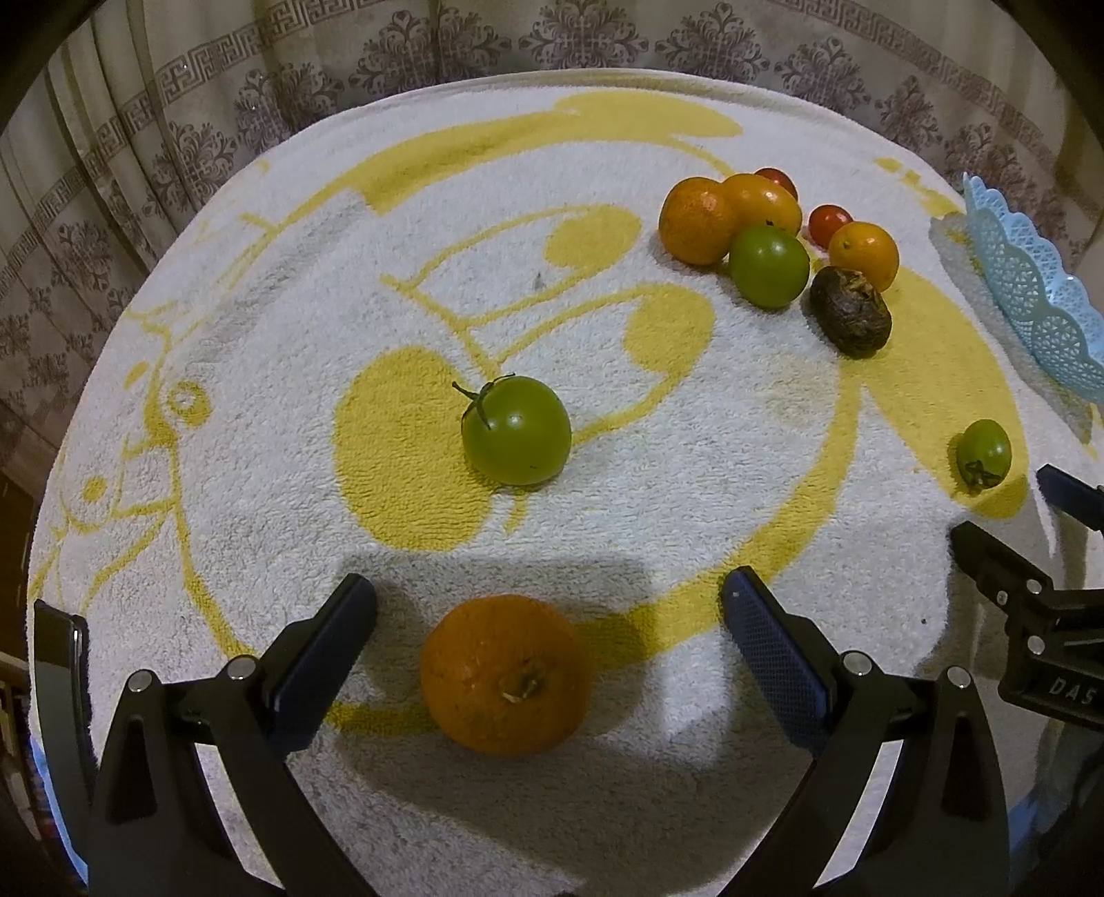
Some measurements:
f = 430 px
Prompt: Does the green tomato near (x=515, y=425) have a width below 2.6 inches?
Response: yep

Prompt: Along the camera's depth axis, is the orange fruit near (x=508, y=674) farther or closer than the yellow-patterned cloth near (x=262, y=440)?
Response: closer

Prompt: Quick one: in the image, is the yellow-patterned cloth near (x=262, y=440) down or up from the orange fruit near (x=508, y=674)?
Response: up

Prompt: Looking at this image, is the yellow-patterned cloth near (x=262, y=440) placed to the right or the left of the orange fruit near (x=508, y=674)?
Response: left

Prompt: Horizontally in the image, is the yellow-patterned cloth near (x=262, y=440) on the left or the right of the green tomato near (x=515, y=425)?
Response: left

Prompt: In the image, is the orange fruit near (x=508, y=674) down or up with respect to the green tomato near (x=515, y=425)?
Response: down

